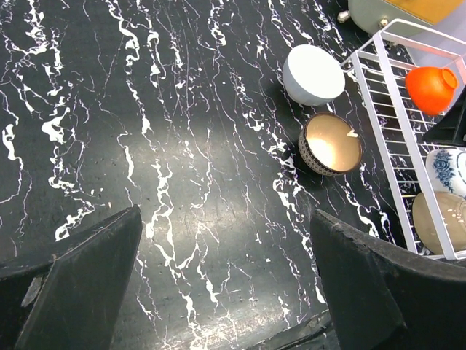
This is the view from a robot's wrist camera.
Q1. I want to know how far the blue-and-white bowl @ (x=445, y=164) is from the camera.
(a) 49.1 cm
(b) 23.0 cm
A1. a

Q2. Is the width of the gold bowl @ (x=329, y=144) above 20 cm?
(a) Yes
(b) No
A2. b

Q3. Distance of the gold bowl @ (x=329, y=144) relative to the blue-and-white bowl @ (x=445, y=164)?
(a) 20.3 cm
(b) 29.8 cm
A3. a

